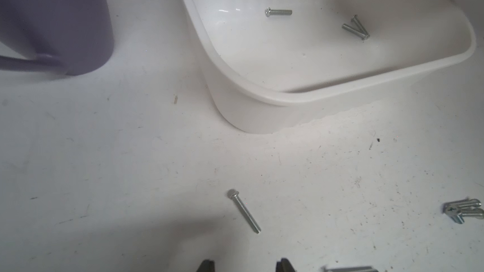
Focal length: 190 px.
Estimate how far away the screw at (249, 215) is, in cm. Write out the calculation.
Real size: about 3.7 cm
Endpoints: (230, 189), (260, 230)
Apparent size = sqrt((260 - 230)^2 + (230 - 189)^2) = 51 px
Depth = focal length * real size / apparent size = 190 * 3.7 / 51 = 13.8 cm
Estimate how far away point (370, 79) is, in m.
0.119
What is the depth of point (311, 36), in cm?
21.7
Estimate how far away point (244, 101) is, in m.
0.112
